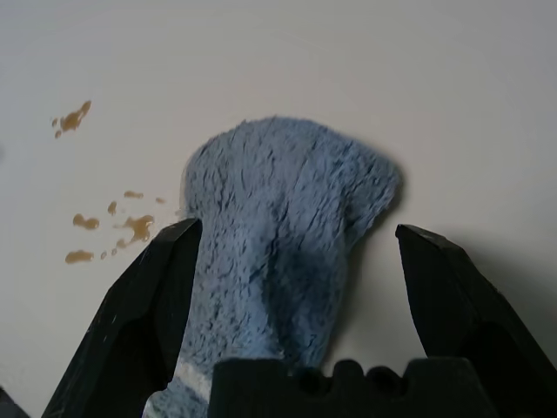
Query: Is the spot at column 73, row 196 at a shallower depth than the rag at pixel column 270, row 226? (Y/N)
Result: N
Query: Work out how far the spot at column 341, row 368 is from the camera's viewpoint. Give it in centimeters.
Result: around 6.1 centimeters
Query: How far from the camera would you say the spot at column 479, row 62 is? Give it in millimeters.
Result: around 161 millimeters
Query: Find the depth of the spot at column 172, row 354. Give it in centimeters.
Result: around 9.0 centimeters
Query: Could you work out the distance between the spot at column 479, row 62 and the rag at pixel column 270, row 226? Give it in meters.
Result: around 0.127 meters
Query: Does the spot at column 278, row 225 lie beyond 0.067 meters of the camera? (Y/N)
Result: Y
